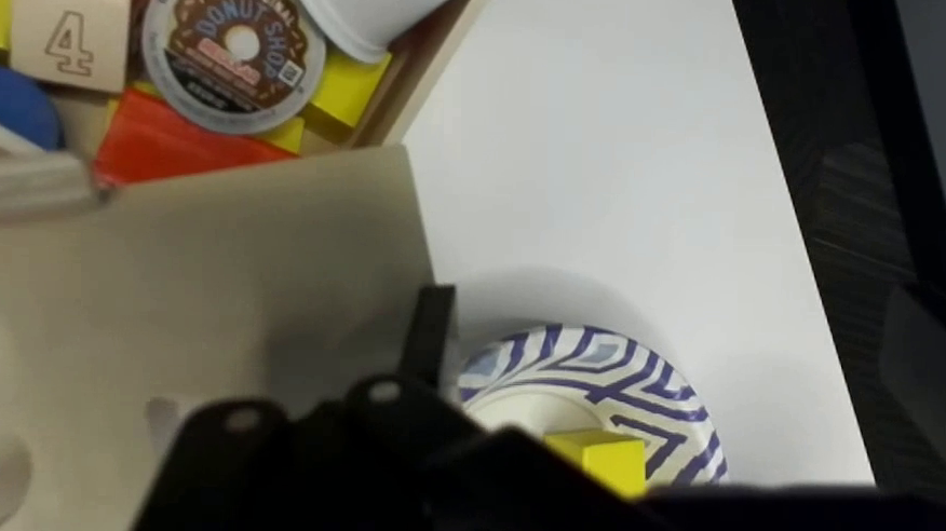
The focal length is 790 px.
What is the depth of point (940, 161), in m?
1.53
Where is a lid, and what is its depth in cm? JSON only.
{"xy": [232, 38], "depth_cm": 21.6}
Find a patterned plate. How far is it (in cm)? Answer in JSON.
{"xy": [568, 378], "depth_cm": 31.4}
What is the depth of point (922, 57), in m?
1.54
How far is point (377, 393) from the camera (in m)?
0.11
